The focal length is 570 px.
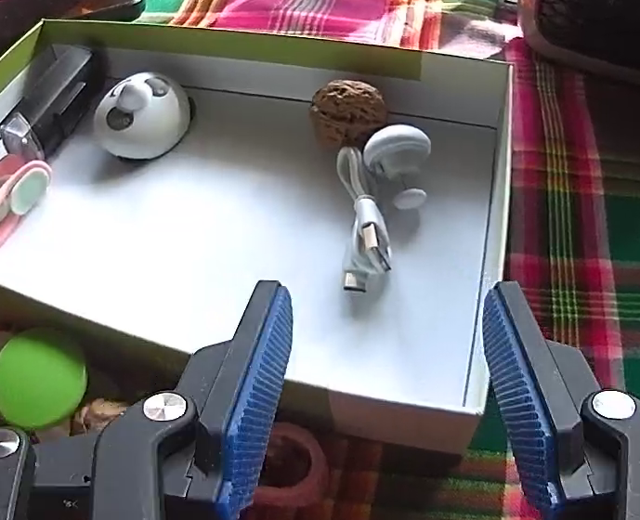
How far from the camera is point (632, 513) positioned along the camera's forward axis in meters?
0.059

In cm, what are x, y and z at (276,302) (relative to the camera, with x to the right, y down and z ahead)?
(-0.9, 0.9, 11.4)

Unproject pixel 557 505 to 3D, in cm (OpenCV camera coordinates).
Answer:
(3.1, 3.5, 6.9)

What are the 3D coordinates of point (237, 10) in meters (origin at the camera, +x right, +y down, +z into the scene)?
(-0.051, -0.143, 0.309)

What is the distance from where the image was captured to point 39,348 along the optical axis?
0.153 meters

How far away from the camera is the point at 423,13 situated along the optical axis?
0.294 m

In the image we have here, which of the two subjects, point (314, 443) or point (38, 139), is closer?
point (314, 443)

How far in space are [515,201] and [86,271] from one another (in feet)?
0.547

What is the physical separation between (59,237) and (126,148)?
0.048m

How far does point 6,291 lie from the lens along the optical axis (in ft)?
0.520

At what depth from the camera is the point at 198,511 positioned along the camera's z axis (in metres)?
0.075

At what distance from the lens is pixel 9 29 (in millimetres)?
307

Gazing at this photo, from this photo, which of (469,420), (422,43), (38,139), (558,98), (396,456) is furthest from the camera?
(422,43)

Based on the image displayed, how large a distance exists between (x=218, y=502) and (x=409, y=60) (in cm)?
19.1

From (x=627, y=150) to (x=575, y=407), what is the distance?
18.6 centimetres

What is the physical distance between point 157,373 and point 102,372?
0.082ft

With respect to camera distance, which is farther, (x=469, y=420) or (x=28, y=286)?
(x=28, y=286)

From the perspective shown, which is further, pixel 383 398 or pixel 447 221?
pixel 447 221

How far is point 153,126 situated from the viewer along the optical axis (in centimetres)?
23.1

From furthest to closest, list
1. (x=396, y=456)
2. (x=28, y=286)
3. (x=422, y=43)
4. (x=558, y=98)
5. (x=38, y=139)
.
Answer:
(x=422, y=43), (x=558, y=98), (x=38, y=139), (x=28, y=286), (x=396, y=456)

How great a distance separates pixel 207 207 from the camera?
22.0cm

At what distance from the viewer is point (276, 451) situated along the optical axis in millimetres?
149

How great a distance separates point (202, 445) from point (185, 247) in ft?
0.442
